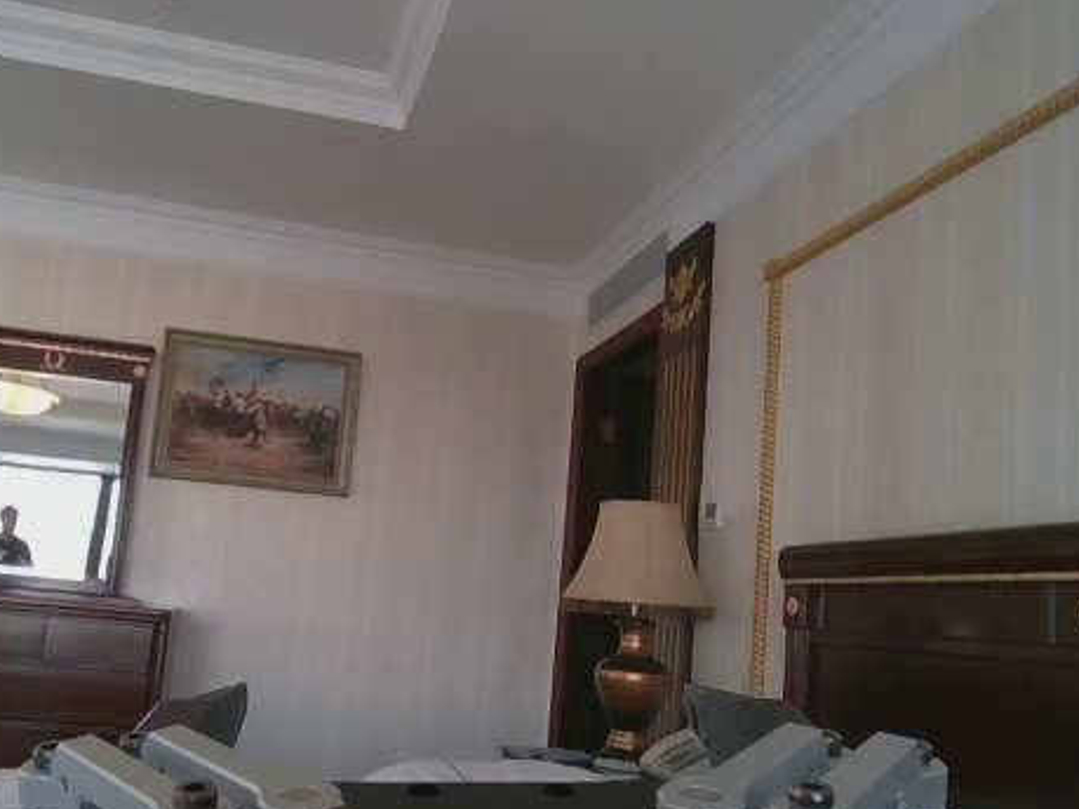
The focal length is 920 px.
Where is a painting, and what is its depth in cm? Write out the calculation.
Position in the image: (255, 412)
Endpoints: (159, 402), (353, 423)
Size in pixels = √((353 − 159)² + (423 − 402)²) = 195 px
Actual size ≈ 78.4 cm
Distance from the camera = focal length × actual size / size in pixels = 920 × 78.4 / 195 = 369.9 cm
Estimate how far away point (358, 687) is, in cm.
372.5
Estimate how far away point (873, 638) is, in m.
1.915
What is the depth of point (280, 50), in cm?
282.3
